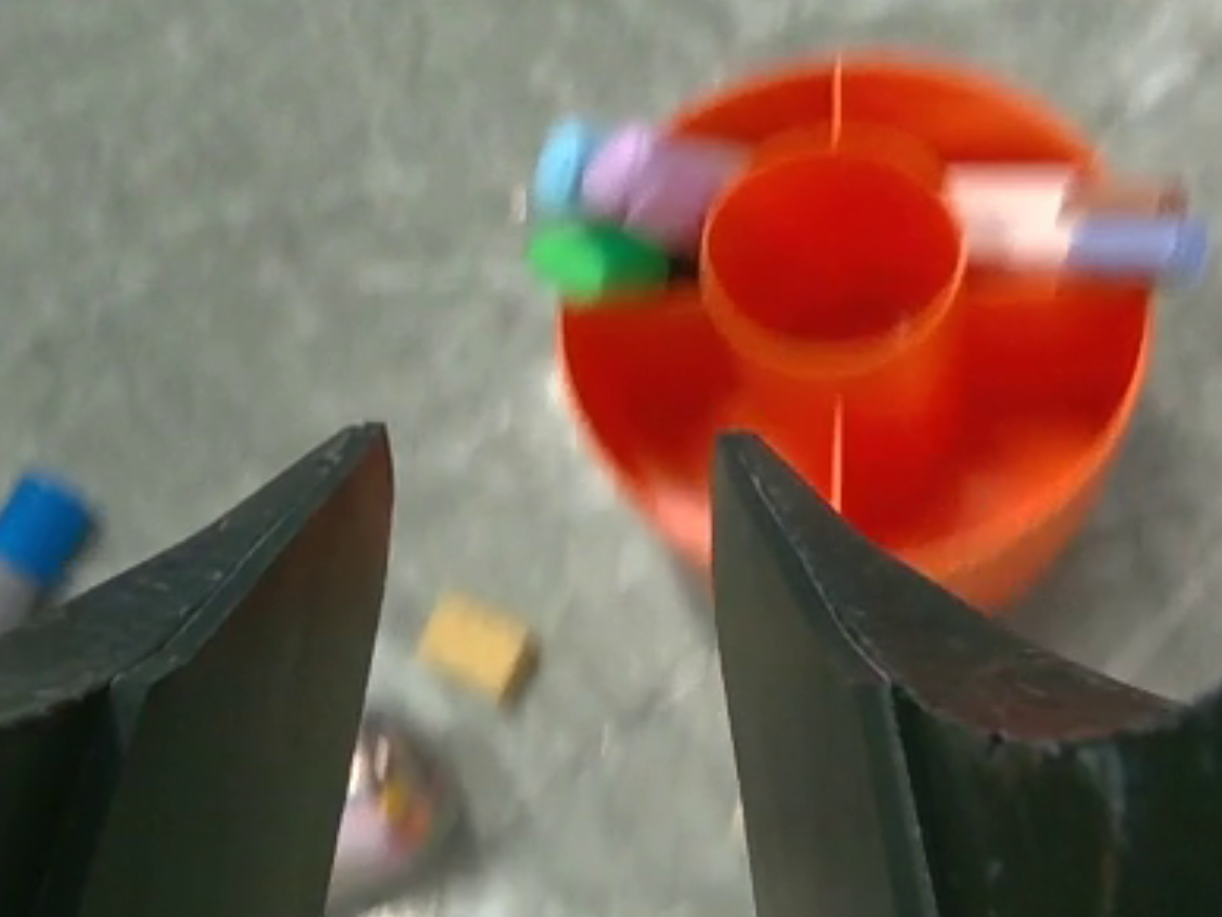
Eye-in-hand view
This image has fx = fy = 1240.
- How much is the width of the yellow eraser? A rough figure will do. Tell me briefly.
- The width of the yellow eraser is 0.02m.
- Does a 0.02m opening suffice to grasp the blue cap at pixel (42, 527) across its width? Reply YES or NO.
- NO
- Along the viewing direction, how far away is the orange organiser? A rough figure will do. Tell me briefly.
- Measured from the camera, the orange organiser is 0.33m away.
